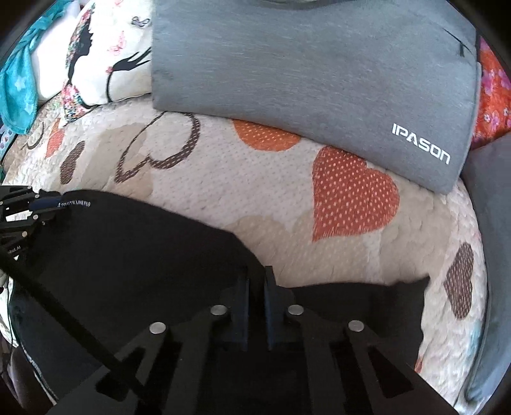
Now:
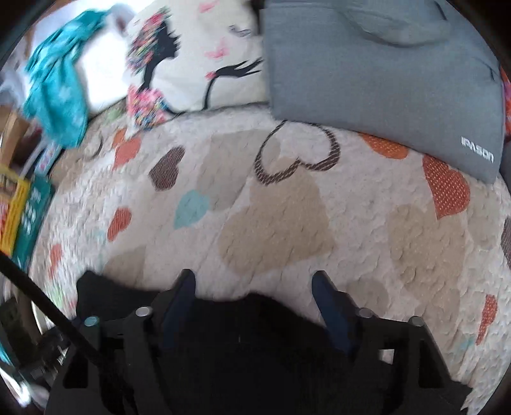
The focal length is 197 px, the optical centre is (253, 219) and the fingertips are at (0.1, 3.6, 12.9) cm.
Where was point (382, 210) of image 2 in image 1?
[213, 221]
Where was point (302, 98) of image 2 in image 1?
[179, 85]
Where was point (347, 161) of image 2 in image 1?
[198, 155]
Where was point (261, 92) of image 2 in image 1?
[148, 82]
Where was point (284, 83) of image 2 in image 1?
[163, 69]
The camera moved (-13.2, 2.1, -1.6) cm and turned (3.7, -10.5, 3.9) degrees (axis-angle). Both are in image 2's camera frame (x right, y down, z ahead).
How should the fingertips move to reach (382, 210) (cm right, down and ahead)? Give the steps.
In image 1: (213, 221)
Lens distortion: too large to triangulate
Estimated depth ≈ 16.8 cm
Right of the camera ≈ 13.1 cm
Down from the camera ≈ -0.9 cm
Offset = (right, down, depth) − fingertips = (13.1, -0.9, 16.8) − (0.1, 3.6, 12.9) = (13.0, -4.5, 3.9) cm
Would closing now pinch that exact spot? no
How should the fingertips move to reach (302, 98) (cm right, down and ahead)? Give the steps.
In image 1: (179, 85)
Lens distortion: too large to triangulate
Estimated depth ≈ 22.0 cm
Right of the camera ≈ 6.5 cm
Down from the camera ≈ -16.1 cm
Offset = (right, down, depth) − fingertips = (6.5, -16.1, 22.0) − (0.1, 3.6, 12.9) = (6.4, -19.7, 9.1) cm
Would closing now pinch that exact spot? no
